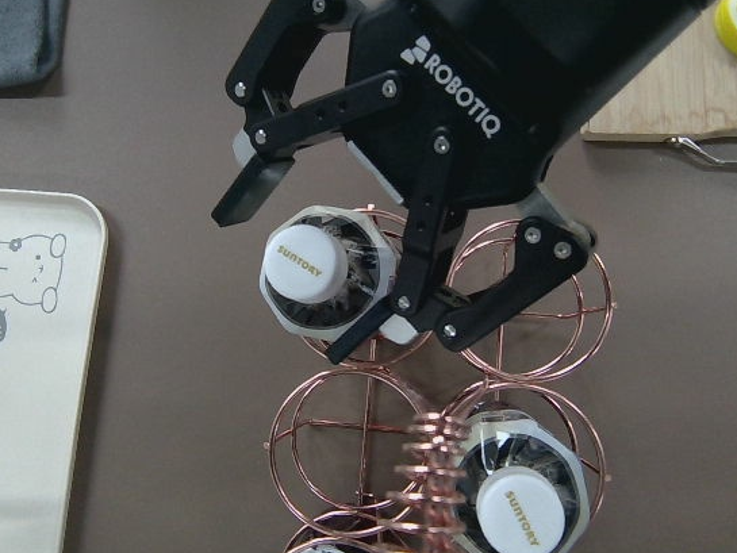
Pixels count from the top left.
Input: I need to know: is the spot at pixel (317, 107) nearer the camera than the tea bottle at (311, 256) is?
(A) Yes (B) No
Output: A
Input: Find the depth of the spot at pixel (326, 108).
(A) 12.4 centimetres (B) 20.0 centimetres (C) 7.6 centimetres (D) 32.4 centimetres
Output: B
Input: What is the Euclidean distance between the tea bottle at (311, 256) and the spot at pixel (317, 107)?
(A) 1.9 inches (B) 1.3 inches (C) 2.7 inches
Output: C
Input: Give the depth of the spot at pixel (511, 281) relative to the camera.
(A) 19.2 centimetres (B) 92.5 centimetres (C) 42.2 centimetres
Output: A
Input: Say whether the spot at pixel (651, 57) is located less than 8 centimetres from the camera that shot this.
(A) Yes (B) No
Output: B
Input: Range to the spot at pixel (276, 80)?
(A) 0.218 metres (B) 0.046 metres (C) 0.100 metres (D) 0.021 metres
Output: A
